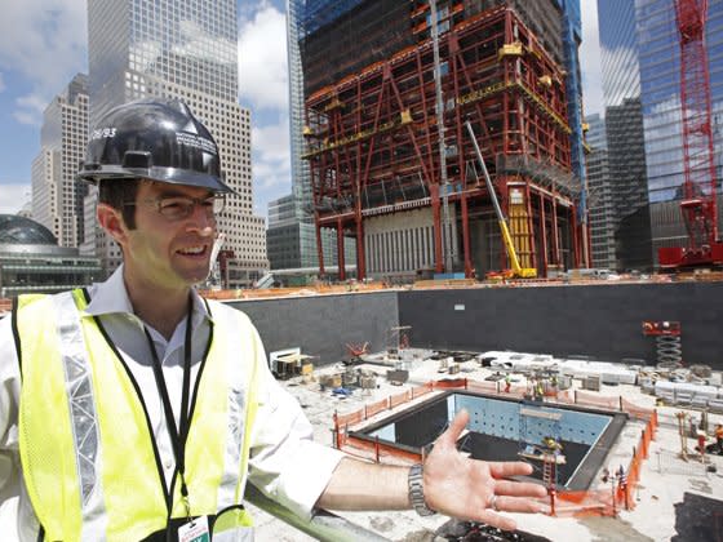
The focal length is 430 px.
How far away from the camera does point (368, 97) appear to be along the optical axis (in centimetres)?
5958

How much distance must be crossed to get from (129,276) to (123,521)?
1060mm

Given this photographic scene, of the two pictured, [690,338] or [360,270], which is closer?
[690,338]

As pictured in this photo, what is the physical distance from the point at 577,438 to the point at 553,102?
50619mm

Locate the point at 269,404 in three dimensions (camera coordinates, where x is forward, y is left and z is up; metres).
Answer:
(2.38, 0.51, -0.74)

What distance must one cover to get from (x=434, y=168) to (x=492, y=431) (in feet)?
119

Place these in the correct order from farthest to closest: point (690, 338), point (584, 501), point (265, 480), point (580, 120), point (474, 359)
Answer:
point (580, 120), point (474, 359), point (690, 338), point (584, 501), point (265, 480)

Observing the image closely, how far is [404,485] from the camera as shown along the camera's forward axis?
81.4 inches

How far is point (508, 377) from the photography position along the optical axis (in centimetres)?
2680

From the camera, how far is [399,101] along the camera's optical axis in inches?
2128

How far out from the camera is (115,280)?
1.99 metres

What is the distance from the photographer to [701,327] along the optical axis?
88.8ft

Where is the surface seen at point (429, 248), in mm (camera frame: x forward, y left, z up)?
(53506, -8406, 2812)

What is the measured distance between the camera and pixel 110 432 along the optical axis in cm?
174

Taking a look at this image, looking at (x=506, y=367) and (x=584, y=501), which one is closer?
(x=584, y=501)

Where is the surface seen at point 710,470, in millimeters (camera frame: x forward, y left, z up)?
(15059, -12069, -6891)

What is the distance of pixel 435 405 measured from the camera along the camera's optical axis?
23.5 metres

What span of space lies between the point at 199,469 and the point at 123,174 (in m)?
1.37

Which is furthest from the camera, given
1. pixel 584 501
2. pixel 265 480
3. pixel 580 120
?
pixel 580 120

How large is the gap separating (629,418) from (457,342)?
16944 millimetres

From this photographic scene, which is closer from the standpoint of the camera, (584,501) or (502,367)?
(584,501)

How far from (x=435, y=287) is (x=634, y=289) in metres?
15.5

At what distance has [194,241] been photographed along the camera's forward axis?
6.68 ft
